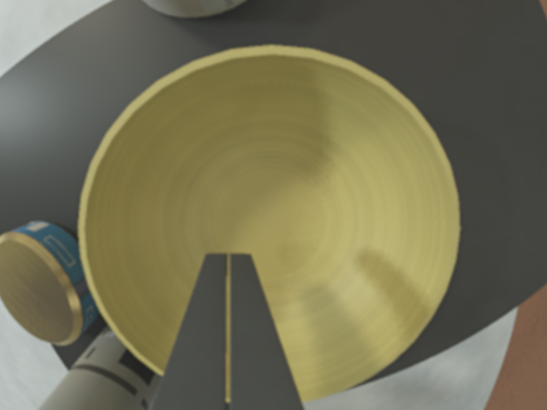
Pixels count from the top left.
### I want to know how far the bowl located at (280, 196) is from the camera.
Around 15.0 cm.

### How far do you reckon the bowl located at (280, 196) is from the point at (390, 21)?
I get 12.1 cm.

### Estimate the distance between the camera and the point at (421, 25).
Depth: 13.4 cm.

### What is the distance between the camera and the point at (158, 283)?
The camera is 13.7 cm from the point at (158, 283).

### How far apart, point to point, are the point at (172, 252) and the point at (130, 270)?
About 2.6 cm.

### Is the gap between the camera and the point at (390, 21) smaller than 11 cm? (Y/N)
N

